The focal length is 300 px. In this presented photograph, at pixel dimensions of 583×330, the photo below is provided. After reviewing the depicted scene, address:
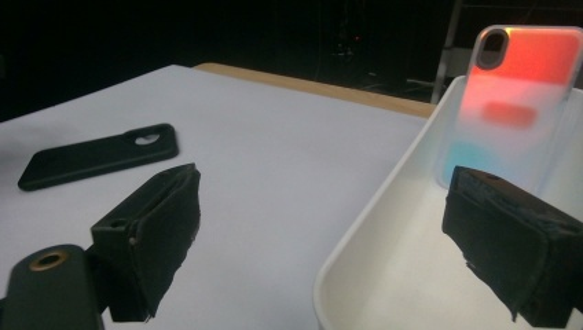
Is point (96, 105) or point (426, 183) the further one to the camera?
point (96, 105)

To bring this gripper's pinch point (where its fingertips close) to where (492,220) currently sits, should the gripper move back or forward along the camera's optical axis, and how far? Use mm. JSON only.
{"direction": "back", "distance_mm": 38}

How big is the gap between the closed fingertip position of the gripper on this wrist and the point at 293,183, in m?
0.195

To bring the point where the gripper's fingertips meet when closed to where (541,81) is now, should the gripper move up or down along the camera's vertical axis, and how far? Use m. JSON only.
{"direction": "up", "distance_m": 0.074}

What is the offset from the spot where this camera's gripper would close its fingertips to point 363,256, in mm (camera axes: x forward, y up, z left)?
(42, -41, -29)

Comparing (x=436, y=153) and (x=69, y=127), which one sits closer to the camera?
(x=436, y=153)

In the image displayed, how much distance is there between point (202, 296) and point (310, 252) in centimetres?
8.5

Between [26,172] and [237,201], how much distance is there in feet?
0.809

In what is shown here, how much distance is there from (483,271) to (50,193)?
38.5 cm

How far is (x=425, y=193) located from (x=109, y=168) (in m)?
0.335

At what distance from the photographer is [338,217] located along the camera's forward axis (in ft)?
0.870

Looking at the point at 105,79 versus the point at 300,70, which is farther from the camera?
the point at 300,70

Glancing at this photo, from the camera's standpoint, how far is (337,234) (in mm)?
250

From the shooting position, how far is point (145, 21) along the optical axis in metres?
1.188

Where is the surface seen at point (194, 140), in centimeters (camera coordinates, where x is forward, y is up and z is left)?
(38.8, 3.0, 12.5)

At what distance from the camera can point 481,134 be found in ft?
0.909

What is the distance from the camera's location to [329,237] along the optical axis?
0.248 metres

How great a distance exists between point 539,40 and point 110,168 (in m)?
0.425

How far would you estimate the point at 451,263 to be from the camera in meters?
0.220

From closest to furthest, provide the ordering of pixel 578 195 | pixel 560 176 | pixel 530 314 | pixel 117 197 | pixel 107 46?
pixel 530 314 < pixel 578 195 < pixel 560 176 < pixel 117 197 < pixel 107 46

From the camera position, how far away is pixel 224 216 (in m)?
0.274

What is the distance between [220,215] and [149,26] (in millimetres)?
1227

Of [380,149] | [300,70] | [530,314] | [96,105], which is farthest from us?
[300,70]

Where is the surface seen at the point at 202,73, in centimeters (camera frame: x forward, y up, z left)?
(60.4, 18.4, 17.9)

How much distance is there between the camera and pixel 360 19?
6.180 feet

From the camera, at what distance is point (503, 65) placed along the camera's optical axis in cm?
25.0

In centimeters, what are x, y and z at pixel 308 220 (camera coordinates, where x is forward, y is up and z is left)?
(26.5, -5.0, -1.6)
